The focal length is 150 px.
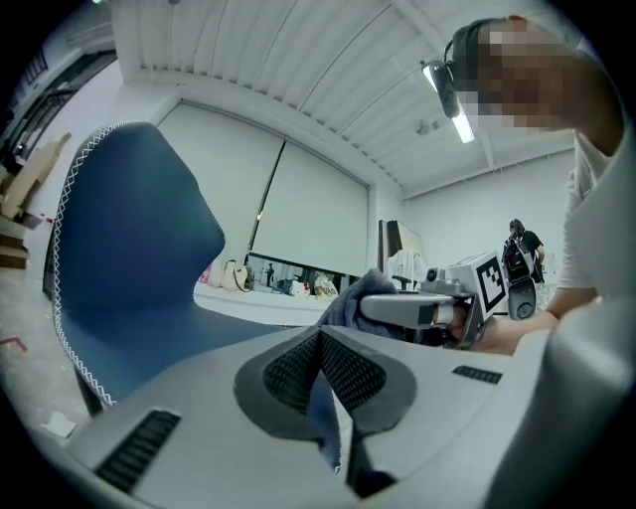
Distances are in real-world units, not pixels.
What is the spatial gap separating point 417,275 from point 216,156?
282.7 cm

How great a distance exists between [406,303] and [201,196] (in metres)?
0.60

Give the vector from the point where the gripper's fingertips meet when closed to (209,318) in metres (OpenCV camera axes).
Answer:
(-0.287, 0.109, 0.204)

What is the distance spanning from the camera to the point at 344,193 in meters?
2.43

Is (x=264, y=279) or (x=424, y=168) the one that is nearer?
(x=264, y=279)

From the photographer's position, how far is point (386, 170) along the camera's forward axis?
2.69 m

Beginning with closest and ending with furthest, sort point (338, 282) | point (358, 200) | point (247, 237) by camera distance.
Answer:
point (247, 237) < point (338, 282) < point (358, 200)

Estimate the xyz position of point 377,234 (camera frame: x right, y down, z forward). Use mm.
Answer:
(985, -353, 2465)

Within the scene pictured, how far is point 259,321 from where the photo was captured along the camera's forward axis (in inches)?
53.03

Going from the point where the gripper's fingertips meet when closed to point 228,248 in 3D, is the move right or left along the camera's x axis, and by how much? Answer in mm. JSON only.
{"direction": "left", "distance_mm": 992}

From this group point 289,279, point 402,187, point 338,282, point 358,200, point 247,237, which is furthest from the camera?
point 402,187

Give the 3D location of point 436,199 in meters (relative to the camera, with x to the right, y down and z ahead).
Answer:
(2.466, -1.168, 2.592)

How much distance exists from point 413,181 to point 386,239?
1.67 m

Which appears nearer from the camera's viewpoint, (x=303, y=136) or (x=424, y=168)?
(x=303, y=136)

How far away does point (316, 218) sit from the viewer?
207.3 cm

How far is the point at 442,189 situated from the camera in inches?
98.58

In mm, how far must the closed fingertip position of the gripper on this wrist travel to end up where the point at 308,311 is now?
1640

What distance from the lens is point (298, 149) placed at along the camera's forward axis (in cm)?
205.8

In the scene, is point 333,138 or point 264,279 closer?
point 264,279

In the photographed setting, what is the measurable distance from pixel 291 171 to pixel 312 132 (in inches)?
28.60

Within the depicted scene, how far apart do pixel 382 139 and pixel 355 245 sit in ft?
6.09

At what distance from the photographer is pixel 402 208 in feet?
10.21

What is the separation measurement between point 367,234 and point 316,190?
116.3 centimetres

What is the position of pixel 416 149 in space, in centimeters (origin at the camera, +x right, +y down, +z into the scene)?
(169.4, -183.3, 203.1)

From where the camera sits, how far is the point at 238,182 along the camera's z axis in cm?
159.0

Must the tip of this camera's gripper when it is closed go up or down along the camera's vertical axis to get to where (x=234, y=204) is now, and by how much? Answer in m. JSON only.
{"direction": "up", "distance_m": 0.633}

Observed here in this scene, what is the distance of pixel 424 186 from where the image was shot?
268.8 cm
